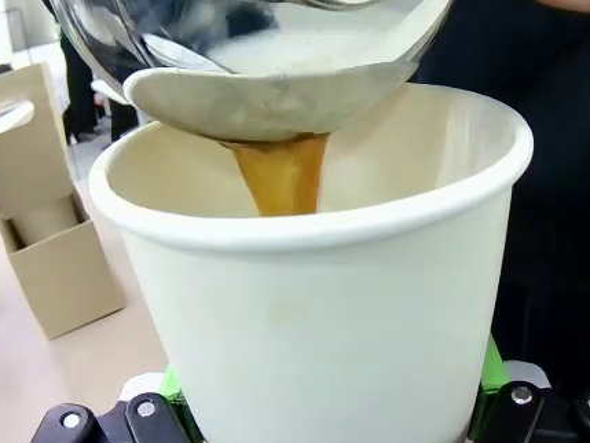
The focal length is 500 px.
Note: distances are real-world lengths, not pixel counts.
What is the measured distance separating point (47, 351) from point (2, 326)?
83 mm

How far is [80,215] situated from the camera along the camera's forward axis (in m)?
0.51

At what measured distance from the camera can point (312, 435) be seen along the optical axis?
0.265 ft

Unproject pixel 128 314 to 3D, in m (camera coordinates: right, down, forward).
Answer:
(-0.151, 0.085, 0.436)

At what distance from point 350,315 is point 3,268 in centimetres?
59.9

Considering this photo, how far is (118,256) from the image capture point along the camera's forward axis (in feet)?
1.76

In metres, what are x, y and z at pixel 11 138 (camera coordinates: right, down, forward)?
(-0.266, -0.075, 0.414)

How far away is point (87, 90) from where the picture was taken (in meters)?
3.91

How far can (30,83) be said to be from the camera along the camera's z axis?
423 millimetres

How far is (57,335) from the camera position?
415mm

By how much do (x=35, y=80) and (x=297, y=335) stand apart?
0.46 m

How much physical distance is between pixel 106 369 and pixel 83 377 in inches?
0.82

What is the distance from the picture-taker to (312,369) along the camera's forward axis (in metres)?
0.07

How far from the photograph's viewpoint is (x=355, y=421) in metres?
0.08

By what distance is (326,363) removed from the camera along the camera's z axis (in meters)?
0.07

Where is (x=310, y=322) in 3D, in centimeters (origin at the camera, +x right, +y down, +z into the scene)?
(0.2, 1.4, 6.9)
